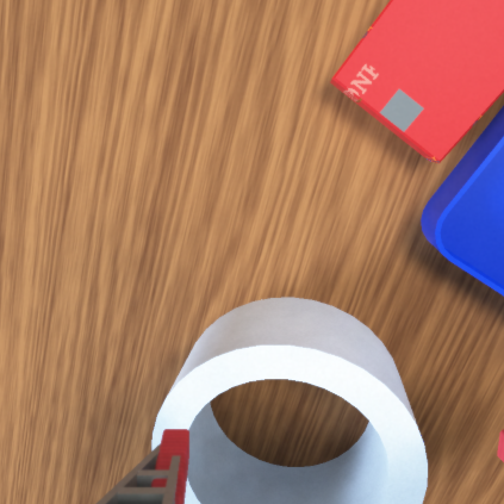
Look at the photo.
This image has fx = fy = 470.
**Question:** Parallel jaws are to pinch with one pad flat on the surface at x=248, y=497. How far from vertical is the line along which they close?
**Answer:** ~90 degrees

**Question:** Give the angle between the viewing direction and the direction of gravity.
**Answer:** ~16 degrees

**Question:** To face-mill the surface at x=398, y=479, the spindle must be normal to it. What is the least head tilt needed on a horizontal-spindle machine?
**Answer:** ~90 degrees

